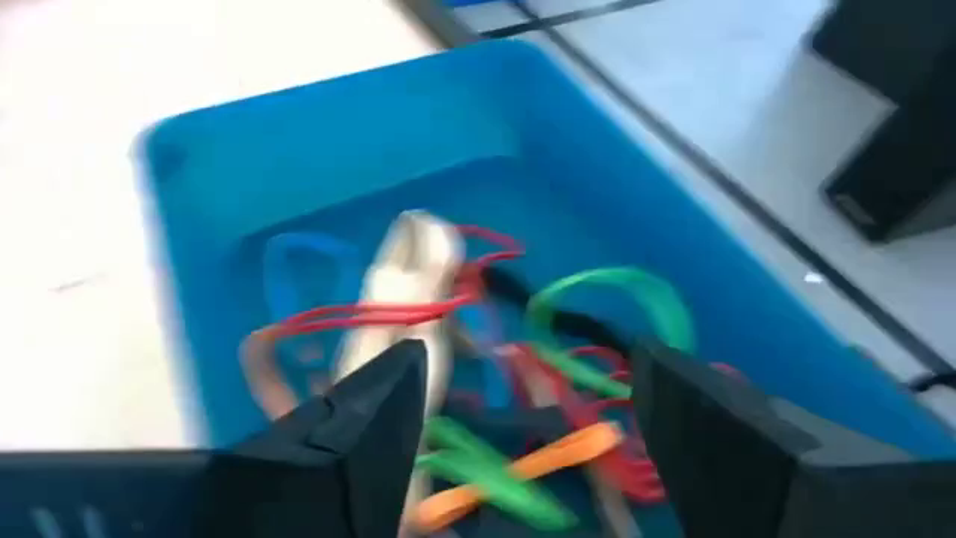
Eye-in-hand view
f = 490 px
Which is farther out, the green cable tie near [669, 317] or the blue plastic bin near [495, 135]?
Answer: the blue plastic bin
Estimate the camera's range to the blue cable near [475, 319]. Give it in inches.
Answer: 8.0 inches
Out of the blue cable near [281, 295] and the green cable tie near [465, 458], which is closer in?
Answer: the green cable tie
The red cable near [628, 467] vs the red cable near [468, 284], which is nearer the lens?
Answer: the red cable near [628, 467]
